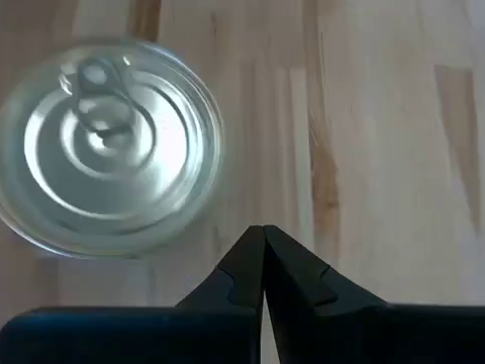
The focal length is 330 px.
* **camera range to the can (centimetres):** 16.0
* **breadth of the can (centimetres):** 11.7
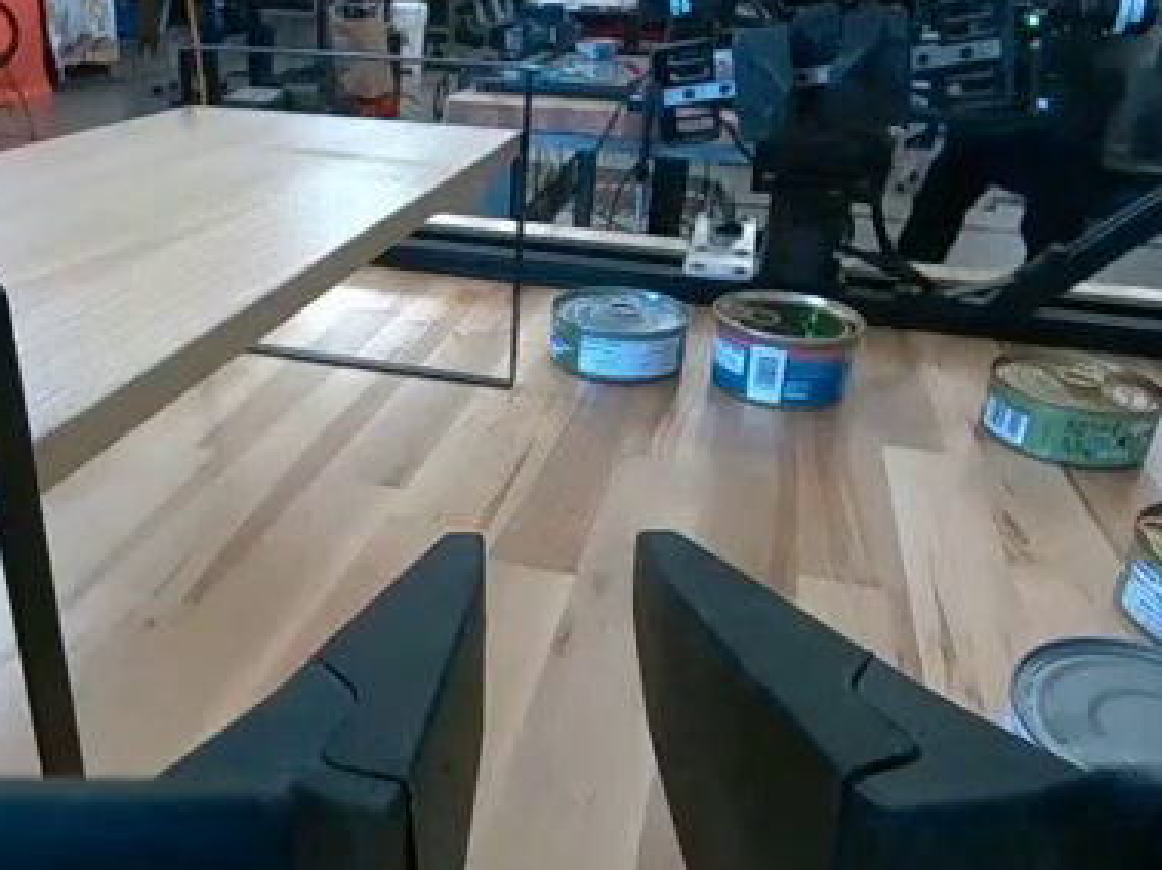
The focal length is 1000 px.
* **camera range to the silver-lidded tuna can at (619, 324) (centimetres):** 59.5
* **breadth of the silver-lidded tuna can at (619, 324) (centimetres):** 7.9
